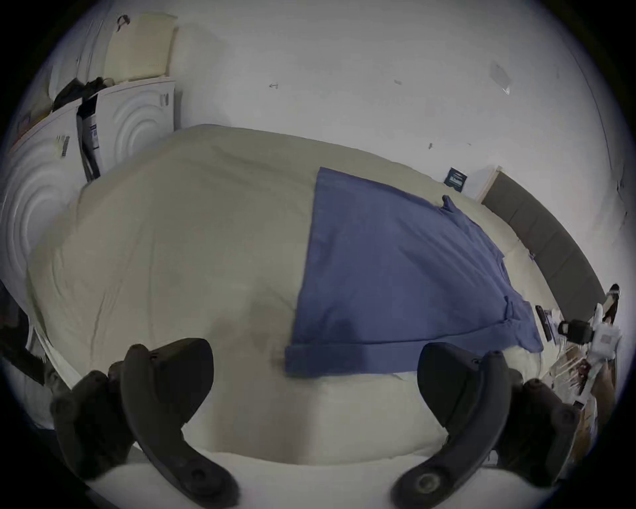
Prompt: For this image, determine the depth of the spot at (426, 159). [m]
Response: 0.962 metres.

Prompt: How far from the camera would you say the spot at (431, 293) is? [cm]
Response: 27.2 centimetres.

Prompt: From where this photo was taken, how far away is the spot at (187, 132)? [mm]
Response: 641 millimetres.

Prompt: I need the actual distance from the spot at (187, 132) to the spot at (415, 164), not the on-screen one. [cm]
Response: 130.3 centimetres.

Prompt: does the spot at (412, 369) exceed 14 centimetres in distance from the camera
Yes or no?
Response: Yes.

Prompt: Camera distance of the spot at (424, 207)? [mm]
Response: 468 millimetres.

